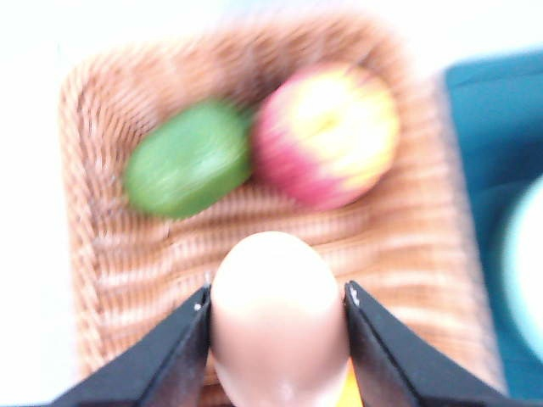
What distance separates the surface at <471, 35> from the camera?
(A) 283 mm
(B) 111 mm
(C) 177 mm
(A) 283 mm

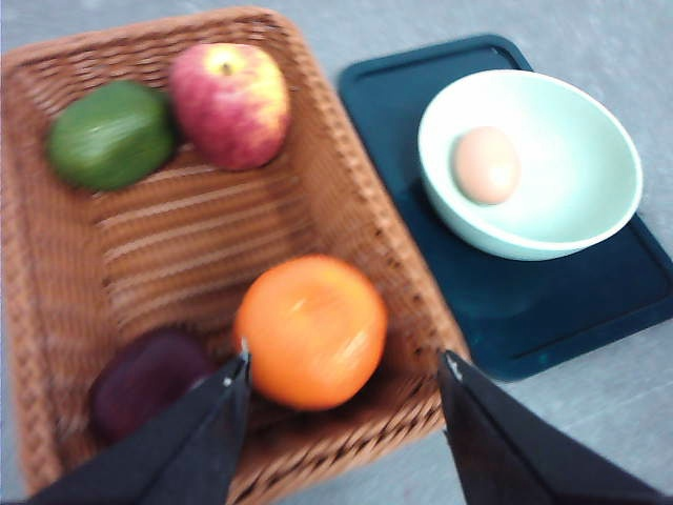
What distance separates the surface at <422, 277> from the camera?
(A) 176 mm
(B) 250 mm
(B) 250 mm

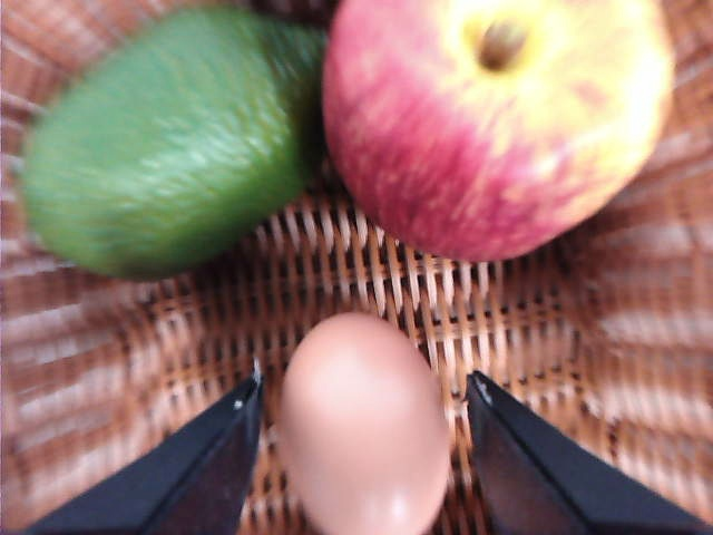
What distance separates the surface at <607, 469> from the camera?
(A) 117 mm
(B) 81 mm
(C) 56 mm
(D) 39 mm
(B) 81 mm

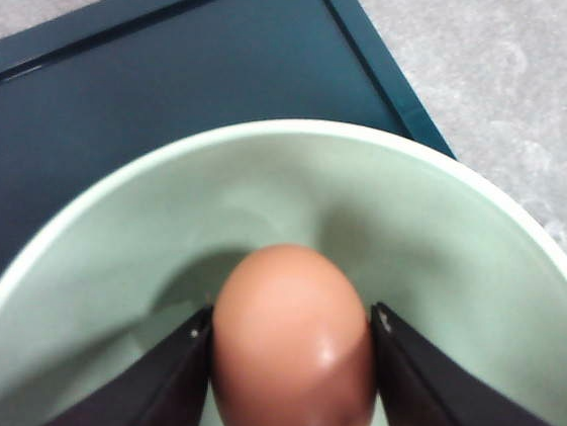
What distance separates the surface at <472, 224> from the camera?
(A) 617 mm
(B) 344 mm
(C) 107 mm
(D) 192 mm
(C) 107 mm

